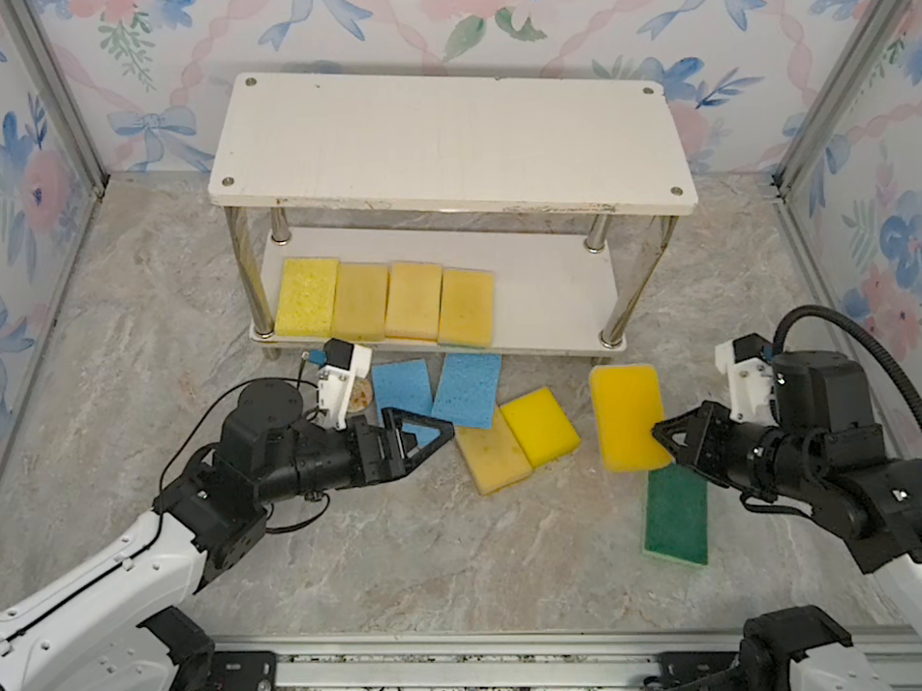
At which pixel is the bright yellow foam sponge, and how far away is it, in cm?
(537, 421), 93.3 cm
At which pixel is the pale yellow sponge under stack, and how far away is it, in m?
(496, 459), 0.901 m
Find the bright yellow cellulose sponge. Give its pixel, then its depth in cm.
(308, 293), 98.6 cm
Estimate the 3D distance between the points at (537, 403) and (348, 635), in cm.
36.0
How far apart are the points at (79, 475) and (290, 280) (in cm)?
35.8
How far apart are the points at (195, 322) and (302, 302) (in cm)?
18.5
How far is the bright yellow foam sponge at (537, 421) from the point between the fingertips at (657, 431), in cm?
19.3
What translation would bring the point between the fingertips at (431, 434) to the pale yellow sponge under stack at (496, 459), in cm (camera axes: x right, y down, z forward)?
8.7, 6.7, 14.3
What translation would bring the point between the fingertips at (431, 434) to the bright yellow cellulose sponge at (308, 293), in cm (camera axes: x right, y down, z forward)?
-15.8, -13.4, 22.8
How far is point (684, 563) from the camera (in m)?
0.833
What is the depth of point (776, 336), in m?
0.675
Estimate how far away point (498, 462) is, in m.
0.899
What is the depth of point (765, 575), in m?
0.834
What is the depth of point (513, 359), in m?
1.007
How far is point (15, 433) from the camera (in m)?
0.991
